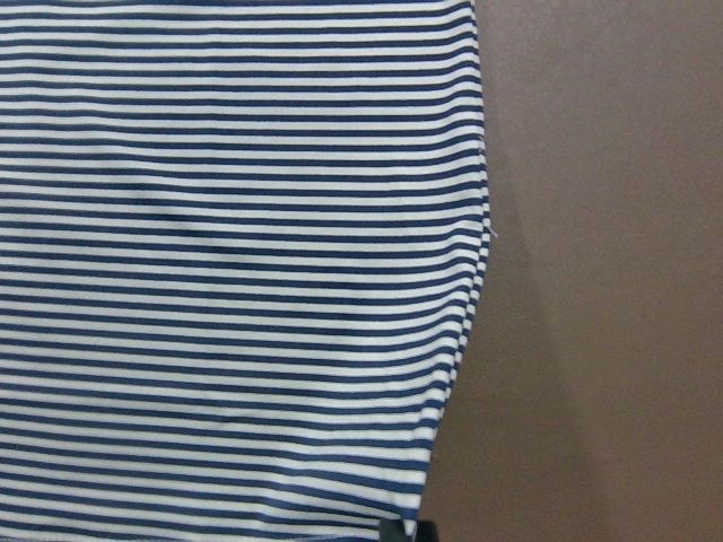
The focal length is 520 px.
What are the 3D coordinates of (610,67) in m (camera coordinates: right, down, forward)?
(0.100, -0.082, 0.211)

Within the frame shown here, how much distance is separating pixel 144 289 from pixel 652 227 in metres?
0.20

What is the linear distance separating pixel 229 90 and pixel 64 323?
11.8cm

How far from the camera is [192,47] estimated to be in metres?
0.23

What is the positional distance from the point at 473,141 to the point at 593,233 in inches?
2.36

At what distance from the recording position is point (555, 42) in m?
0.21

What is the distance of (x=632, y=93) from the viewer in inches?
8.26

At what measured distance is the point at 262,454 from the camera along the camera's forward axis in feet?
0.64

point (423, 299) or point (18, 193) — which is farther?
point (18, 193)

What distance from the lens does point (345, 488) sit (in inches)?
7.04

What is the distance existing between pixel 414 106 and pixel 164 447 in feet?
0.55

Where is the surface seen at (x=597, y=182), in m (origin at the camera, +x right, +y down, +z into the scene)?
(0.093, -0.035, 0.208)

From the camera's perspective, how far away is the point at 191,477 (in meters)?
0.20

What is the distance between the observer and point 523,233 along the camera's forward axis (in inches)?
8.24

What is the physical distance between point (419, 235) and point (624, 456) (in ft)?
0.38

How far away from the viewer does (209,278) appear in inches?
8.29

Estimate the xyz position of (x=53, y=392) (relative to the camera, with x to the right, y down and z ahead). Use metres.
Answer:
(-0.123, 0.049, 0.208)

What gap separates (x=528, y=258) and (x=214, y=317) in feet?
0.42

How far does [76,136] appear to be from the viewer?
0.22 m
